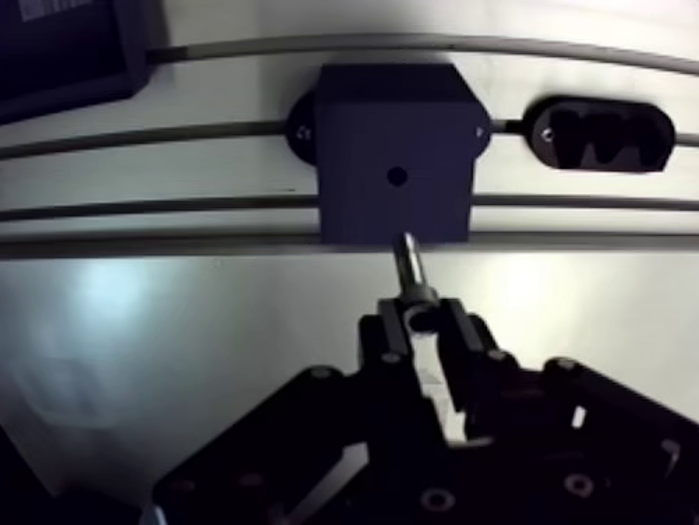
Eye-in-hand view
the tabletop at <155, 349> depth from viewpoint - 15.6 inches
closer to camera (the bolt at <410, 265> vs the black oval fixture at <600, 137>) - the bolt
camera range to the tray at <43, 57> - 10.5 inches
